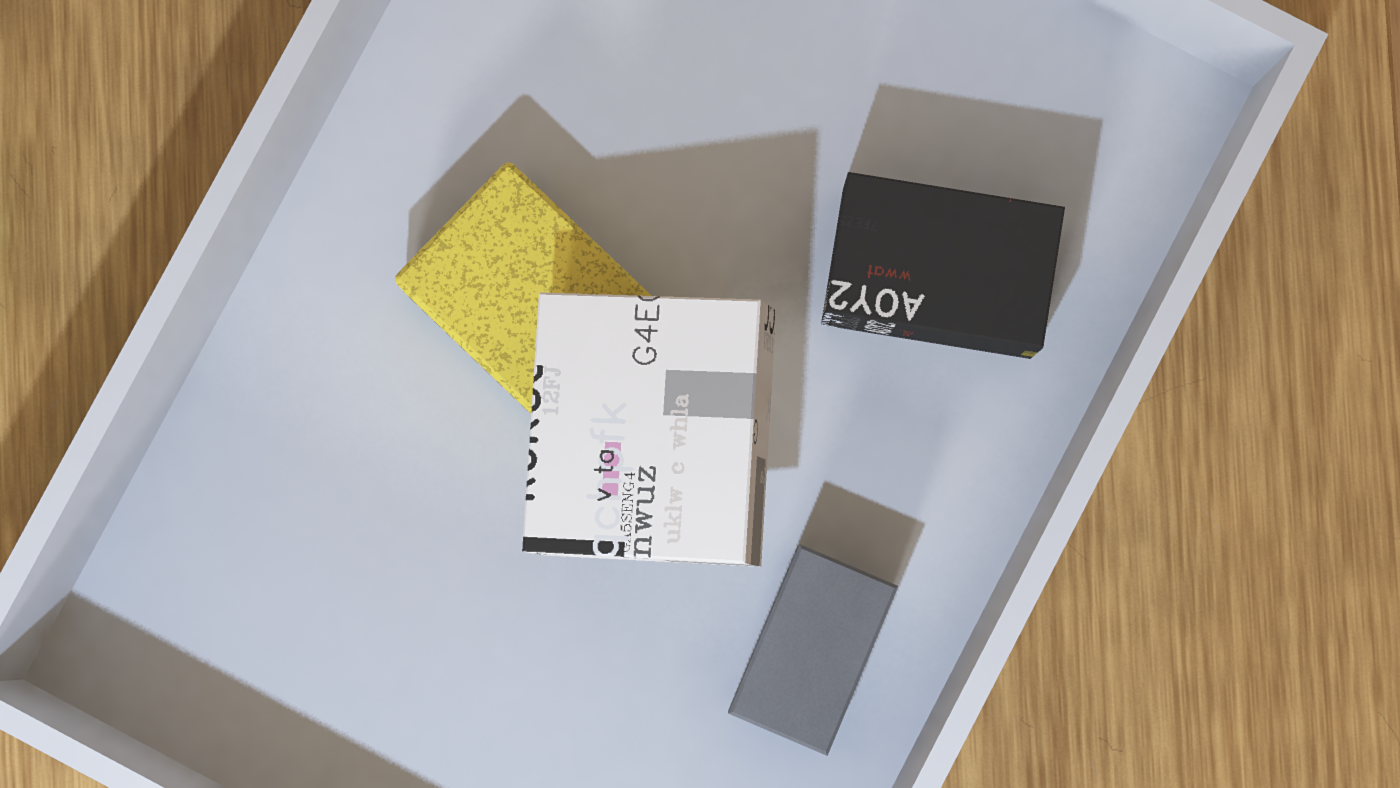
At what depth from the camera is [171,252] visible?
1000 mm

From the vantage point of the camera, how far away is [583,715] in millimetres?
983

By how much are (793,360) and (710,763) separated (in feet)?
0.469

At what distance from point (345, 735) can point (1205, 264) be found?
334 millimetres

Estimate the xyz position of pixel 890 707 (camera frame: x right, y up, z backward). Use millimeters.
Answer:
(66, -109, -982)

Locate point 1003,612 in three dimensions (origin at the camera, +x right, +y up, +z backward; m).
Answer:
(0.098, -0.070, -0.913)

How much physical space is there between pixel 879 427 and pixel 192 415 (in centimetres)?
24.0

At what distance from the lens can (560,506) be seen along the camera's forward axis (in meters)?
0.925

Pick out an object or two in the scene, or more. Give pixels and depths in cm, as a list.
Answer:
- block (812,649): 95.0 cm

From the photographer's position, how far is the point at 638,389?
923 mm

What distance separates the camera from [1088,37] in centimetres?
100.1

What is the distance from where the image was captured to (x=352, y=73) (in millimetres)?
1002

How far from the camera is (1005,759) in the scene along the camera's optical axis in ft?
3.227

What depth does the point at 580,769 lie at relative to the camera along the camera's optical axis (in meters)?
0.981

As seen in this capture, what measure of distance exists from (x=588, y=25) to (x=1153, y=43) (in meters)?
0.199
